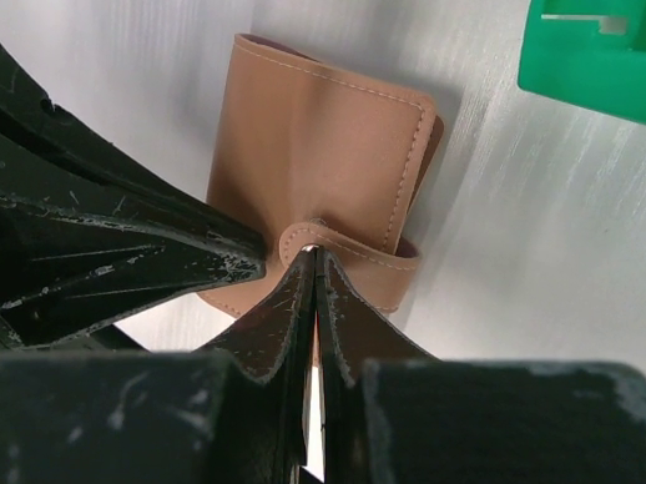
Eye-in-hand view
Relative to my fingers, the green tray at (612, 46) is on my right.
